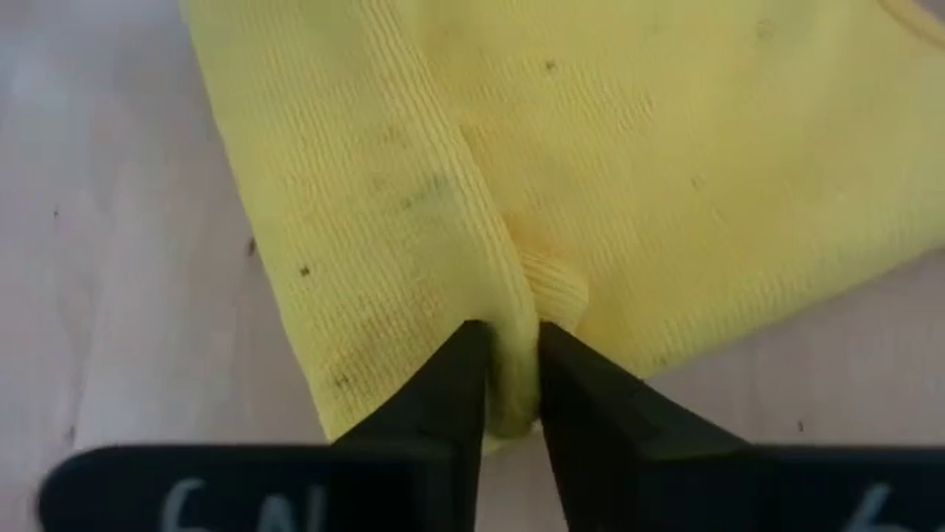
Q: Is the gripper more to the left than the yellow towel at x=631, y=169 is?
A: Yes.
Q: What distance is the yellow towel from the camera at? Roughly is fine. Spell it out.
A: Five inches.
